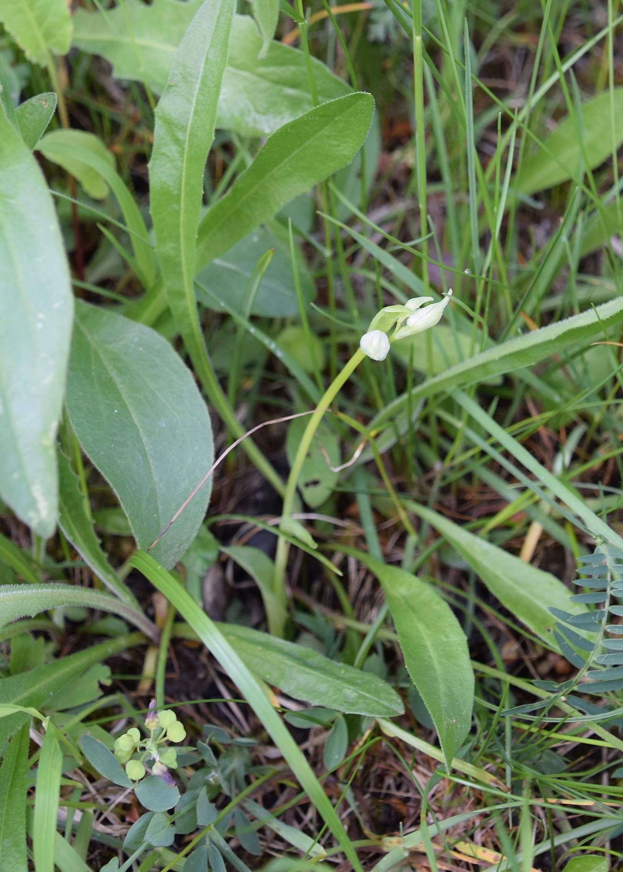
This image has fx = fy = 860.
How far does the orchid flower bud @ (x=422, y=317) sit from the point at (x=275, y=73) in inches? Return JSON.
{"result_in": 5.4}
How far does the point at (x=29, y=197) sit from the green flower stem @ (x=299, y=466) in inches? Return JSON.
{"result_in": 5.0}
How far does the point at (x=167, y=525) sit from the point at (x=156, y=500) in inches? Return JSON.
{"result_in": 0.3}
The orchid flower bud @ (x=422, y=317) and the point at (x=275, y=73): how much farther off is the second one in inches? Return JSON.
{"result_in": 3.2}
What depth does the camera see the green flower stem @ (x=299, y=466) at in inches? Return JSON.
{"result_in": 11.7}
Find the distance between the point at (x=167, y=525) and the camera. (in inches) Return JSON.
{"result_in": 10.8}
